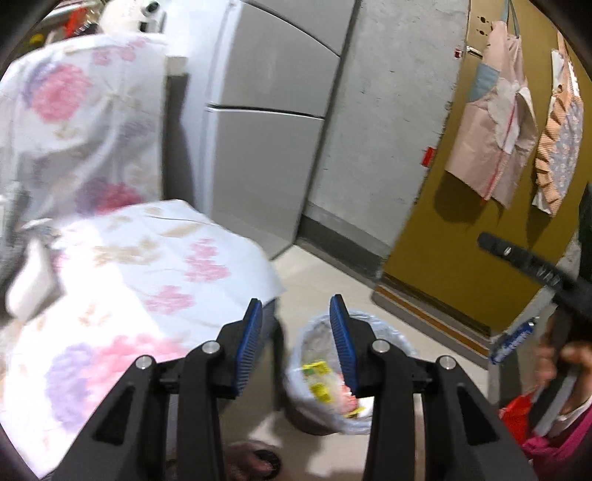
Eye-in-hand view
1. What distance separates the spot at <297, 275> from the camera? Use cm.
95.4 centimeters
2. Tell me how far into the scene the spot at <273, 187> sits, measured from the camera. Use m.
0.725 meters
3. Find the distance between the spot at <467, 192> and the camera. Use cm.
61.1 centimeters
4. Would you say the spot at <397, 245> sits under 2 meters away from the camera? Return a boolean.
true
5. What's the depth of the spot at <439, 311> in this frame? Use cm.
86.8 centimeters
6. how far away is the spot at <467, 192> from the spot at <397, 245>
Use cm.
36.0 centimeters
